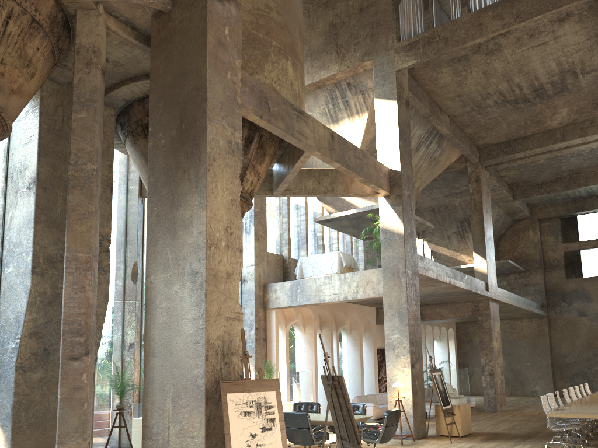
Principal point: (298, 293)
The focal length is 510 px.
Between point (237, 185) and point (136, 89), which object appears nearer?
point (237, 185)

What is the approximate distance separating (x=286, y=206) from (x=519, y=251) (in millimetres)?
15407

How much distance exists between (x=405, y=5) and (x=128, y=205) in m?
8.49

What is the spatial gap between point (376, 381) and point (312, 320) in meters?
4.54

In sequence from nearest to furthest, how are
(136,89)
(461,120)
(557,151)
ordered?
(136,89) → (461,120) → (557,151)

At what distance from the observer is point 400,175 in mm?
12171

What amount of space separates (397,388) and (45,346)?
24.0 feet

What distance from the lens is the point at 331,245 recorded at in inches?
723

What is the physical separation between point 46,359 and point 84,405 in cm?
259

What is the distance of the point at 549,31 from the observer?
39.6 ft

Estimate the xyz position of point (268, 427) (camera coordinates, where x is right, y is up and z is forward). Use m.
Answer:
(-0.33, -1.45, 5.54)

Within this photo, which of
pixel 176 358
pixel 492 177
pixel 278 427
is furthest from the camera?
pixel 492 177

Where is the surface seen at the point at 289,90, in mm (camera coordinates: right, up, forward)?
(-175, 3693, 9316)

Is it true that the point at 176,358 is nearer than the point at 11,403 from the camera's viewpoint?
Yes

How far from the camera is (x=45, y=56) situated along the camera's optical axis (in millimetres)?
6783

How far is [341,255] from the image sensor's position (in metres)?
14.2

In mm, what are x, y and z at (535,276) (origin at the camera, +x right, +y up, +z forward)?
(11791, 824, 25555)

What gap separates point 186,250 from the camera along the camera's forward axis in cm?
607

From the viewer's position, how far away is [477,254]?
18187mm

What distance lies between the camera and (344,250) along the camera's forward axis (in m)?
19.2

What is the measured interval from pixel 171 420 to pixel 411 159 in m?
9.40

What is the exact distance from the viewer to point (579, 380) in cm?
2426

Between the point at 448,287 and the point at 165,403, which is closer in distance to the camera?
the point at 165,403
